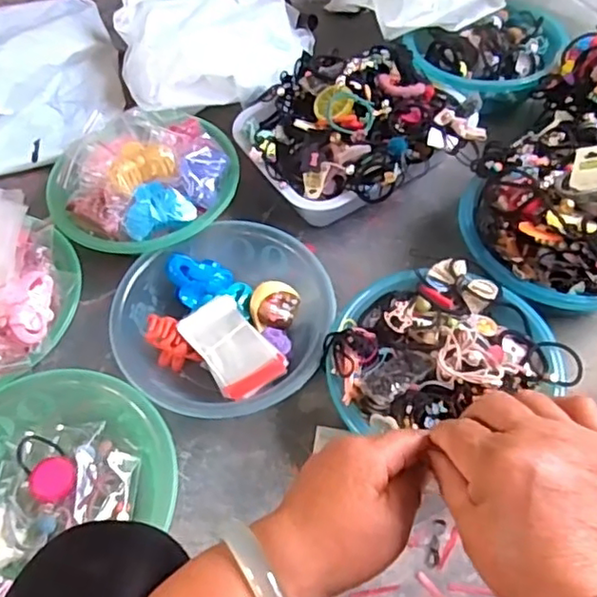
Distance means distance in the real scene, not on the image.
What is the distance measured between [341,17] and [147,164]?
0.568 meters

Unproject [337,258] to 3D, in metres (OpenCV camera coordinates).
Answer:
(0.049, -0.052, 0.797)

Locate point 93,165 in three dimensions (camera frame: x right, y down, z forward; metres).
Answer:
(-0.259, -0.167, 0.772)

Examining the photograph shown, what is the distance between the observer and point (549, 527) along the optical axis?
0.884 feet

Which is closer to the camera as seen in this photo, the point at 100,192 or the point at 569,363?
the point at 569,363

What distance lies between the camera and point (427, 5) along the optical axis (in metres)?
0.900

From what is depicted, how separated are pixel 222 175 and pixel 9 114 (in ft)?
1.177

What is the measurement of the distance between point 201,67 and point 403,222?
348 mm

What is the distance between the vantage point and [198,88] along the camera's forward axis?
2.784ft

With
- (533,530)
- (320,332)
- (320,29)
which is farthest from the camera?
(320,29)

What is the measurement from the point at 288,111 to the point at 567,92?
0.364 metres

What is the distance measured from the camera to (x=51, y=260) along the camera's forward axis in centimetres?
72.9

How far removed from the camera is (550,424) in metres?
0.302

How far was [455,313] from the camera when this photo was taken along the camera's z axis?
0.659 metres

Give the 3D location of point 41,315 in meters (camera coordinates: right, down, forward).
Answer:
(-0.272, 0.018, 0.651)

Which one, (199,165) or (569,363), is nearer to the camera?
(569,363)

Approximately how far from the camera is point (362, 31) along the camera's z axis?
110.3 centimetres

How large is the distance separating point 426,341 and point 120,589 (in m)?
0.363

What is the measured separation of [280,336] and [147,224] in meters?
0.208

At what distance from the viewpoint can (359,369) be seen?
0.618 metres

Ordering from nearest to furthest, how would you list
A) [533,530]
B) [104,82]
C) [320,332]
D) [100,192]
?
[533,530]
[320,332]
[100,192]
[104,82]

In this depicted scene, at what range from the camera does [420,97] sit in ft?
2.589

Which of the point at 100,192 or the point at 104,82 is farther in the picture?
the point at 104,82
